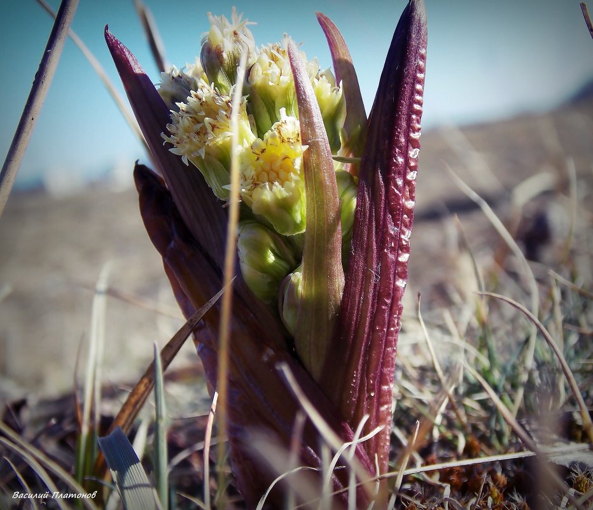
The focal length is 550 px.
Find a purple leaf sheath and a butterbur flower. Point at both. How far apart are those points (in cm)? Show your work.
Purple leaf sheath: pixel (246, 351), depth ≈ 8.5 cm
Butterbur flower: pixel (276, 177), depth ≈ 8.2 cm
Gap in the image plane ≈ 2.7 cm
Depth gap = 8.5 - 8.2 = 0.3 cm
Straight-line distance = √(gap in the image plane² + depth gap²) = √(2.7² + 0.3²) = 2.7 cm
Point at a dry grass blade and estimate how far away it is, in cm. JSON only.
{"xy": [229, 271], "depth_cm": 7.1}
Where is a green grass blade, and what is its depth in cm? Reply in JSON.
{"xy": [91, 379], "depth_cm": 11.6}
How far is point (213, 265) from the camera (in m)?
0.089
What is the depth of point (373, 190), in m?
0.083
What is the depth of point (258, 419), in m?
0.086
